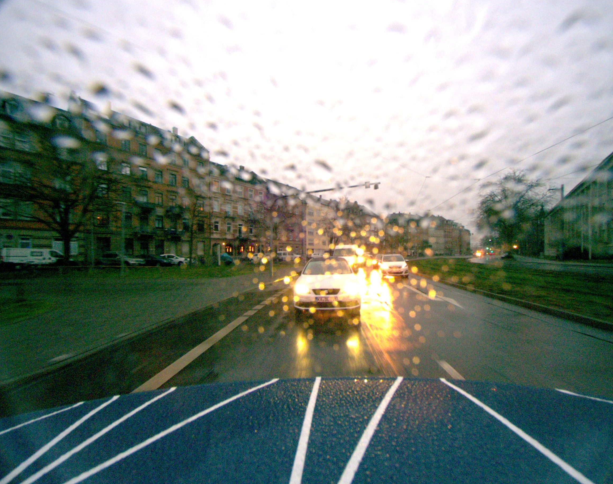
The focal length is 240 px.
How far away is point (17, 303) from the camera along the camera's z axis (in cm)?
866

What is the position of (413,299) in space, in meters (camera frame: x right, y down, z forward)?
(3.80, 2.01, 8.21)

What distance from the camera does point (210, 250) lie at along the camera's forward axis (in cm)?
4357

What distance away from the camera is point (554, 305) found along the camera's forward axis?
601 cm

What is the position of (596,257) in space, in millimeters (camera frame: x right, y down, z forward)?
(30876, 1632, 24011)

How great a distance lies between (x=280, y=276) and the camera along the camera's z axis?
17.3m

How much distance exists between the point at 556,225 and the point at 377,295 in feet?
258

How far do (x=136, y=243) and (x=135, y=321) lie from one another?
35003 mm

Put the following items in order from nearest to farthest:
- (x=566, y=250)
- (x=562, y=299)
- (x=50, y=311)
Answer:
(x=562, y=299)
(x=50, y=311)
(x=566, y=250)

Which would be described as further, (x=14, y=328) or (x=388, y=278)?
(x=388, y=278)

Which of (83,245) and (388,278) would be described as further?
(83,245)

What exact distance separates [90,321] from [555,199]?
6211 cm

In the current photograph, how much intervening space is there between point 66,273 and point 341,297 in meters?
22.7

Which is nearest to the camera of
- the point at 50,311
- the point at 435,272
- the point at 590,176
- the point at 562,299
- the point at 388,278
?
the point at 562,299

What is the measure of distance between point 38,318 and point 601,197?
5321 centimetres

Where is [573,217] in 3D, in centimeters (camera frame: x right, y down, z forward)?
(5053, -463, 4341)

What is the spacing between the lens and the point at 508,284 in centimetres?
1028

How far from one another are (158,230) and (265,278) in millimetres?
29394

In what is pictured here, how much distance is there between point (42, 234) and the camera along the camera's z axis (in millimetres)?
28656

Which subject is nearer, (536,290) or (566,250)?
(536,290)

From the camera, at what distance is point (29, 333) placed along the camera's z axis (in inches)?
210

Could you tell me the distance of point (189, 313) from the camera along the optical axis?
23.8 feet

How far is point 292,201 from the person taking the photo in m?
60.7
